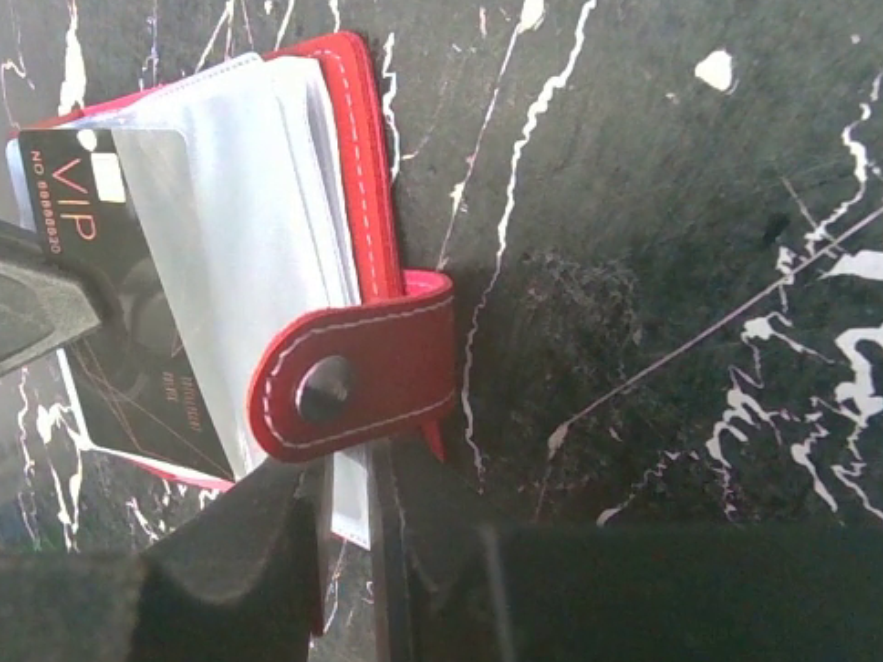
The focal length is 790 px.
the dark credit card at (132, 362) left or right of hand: Left.
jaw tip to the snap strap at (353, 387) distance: 4.0cm.
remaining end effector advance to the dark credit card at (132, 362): 3.8cm.
